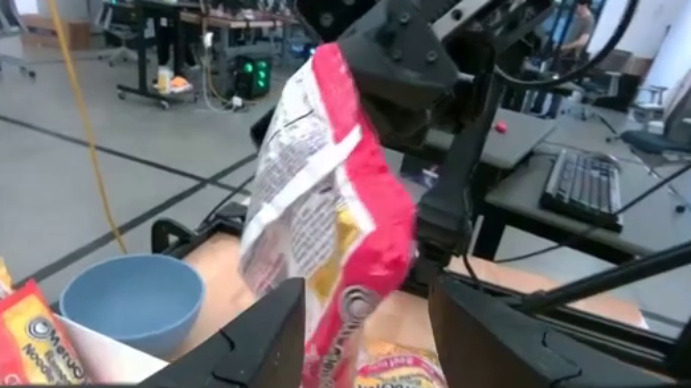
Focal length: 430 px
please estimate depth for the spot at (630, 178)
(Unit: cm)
113.3 cm

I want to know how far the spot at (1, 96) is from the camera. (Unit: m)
3.684 m

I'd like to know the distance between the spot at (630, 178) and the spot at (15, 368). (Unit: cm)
129.8 cm

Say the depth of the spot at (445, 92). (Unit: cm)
22.6 cm

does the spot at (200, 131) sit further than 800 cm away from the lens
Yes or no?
no

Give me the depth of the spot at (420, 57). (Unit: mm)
222 mm

